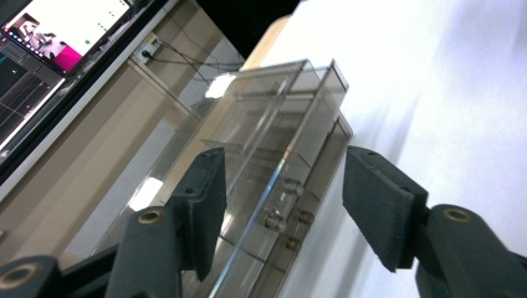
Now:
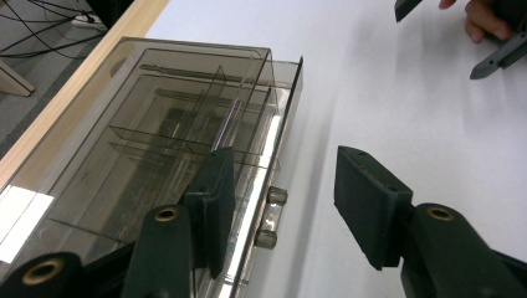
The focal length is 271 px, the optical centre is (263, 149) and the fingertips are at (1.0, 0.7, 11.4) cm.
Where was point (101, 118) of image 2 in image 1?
[196, 134]
